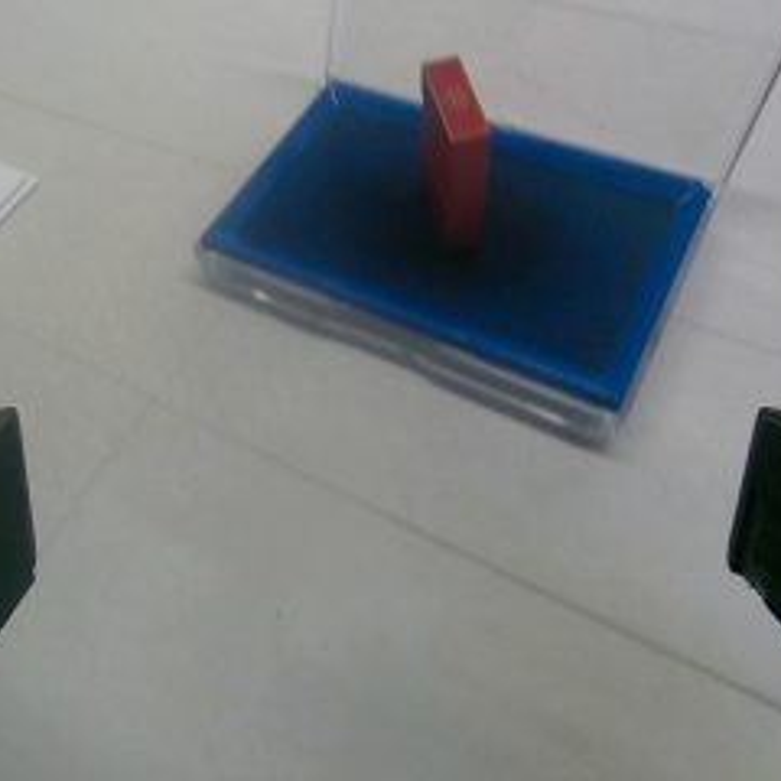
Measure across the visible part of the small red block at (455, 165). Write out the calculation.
True size ~ 5.2 cm
Endpoints: (455, 56), (455, 252)
Size in the image = 252 - 56 = 196 px
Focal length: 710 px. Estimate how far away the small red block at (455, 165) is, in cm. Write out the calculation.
Distance = focal length * true size / size in the image = 710 * 5.2 / 196 = 18.8 cm
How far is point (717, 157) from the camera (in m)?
0.235
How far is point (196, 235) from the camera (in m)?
0.246
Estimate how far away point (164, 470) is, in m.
0.203
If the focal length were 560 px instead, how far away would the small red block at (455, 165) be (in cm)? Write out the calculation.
Distance = focal length * true size / size in the image = 560 * 5.2 / 196 = 14.9 cm
